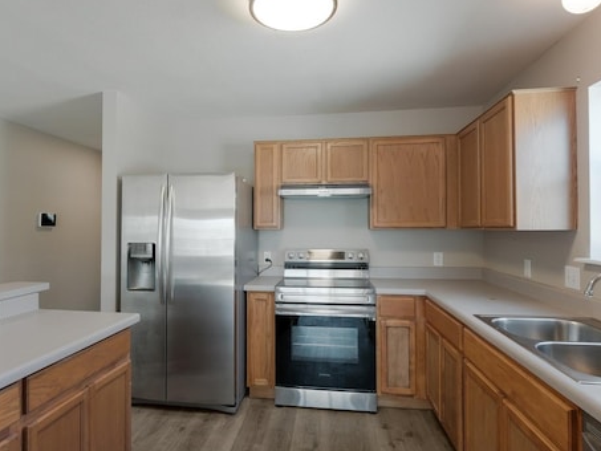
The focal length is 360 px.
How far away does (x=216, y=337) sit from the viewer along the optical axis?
262 centimetres

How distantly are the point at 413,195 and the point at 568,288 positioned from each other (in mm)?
1252

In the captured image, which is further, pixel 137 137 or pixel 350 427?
pixel 137 137

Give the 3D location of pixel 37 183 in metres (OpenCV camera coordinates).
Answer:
(-2.94, -0.47, 3.76)

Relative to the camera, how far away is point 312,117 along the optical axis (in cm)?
344

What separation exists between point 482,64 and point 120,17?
224 centimetres

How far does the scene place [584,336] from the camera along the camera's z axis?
5.72ft

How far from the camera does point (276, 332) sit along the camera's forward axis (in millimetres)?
2743

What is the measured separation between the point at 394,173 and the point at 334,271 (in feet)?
3.32

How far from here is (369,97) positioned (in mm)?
3013

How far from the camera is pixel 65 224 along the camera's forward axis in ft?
13.7

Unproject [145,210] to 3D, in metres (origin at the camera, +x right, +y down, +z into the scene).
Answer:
(-1.20, -0.12, 2.65)

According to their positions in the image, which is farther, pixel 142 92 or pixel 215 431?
pixel 142 92

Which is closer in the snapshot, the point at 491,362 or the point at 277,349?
the point at 491,362

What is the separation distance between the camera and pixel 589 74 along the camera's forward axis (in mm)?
1924

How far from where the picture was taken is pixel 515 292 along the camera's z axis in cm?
261

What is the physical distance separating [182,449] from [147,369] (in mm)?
705

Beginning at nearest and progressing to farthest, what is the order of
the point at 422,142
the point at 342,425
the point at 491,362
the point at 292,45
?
the point at 491,362 → the point at 292,45 → the point at 342,425 → the point at 422,142

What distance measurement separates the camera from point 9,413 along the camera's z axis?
1.06 meters

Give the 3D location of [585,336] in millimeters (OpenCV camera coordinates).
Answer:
(1301, 510, 1739)

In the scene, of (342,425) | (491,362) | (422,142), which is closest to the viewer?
(491,362)

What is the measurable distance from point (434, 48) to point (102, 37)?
196 cm

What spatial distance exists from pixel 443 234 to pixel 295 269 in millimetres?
1386
